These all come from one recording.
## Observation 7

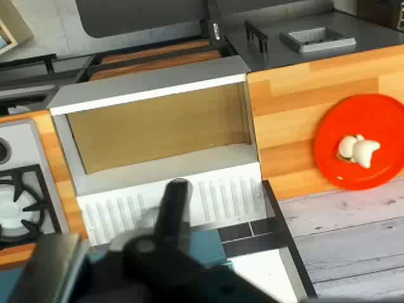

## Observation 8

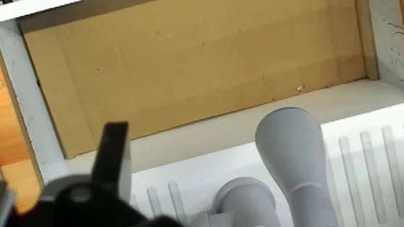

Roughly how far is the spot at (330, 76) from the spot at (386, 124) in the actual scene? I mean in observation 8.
11.0 cm
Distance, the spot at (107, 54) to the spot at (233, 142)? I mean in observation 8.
16.0 cm
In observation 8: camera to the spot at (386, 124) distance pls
45.4 cm
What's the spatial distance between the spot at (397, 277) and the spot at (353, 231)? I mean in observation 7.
12.2 cm
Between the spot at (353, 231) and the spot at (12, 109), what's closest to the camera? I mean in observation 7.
the spot at (353, 231)
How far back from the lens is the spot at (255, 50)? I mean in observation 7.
91.5 cm
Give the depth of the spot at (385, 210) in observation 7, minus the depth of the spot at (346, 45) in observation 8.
20.9 cm
